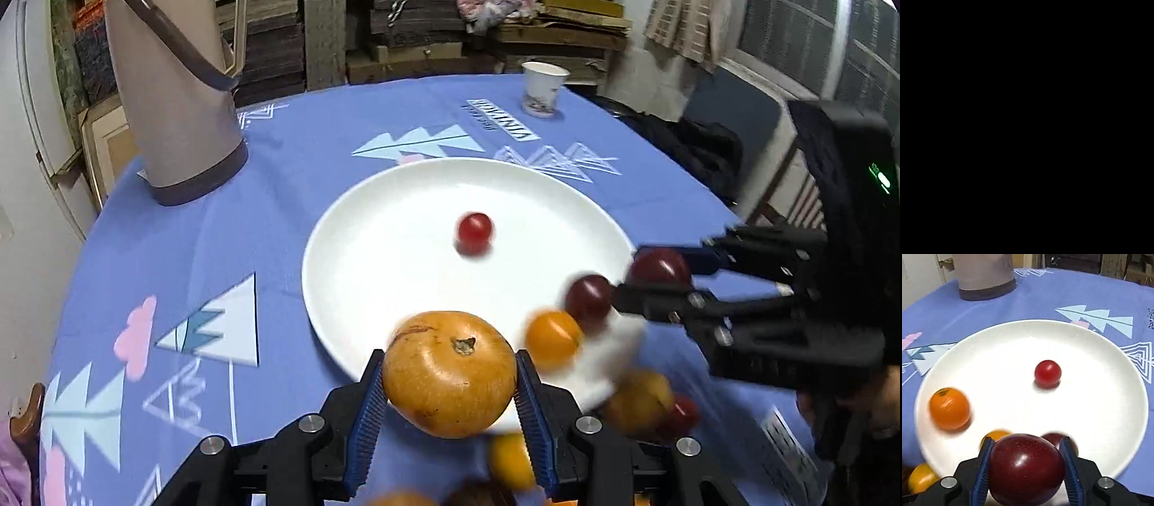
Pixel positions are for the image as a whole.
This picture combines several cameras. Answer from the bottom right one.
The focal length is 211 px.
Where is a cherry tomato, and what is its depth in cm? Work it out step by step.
Pixel: (1048, 372)
Endpoints: (1047, 359), (1047, 389)
Apparent size = 389 - 359 = 30 px
Physical size ≈ 3.5 cm
Depth = focal length * physical size / apparent size = 211 * 3.5 / 30 = 24.6 cm
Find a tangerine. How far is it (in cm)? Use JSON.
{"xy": [950, 409], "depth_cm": 19.8}
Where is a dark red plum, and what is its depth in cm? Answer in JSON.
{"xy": [1026, 473], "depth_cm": 8.8}
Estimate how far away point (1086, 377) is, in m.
0.260
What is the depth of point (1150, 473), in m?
0.173
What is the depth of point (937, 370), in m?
0.254
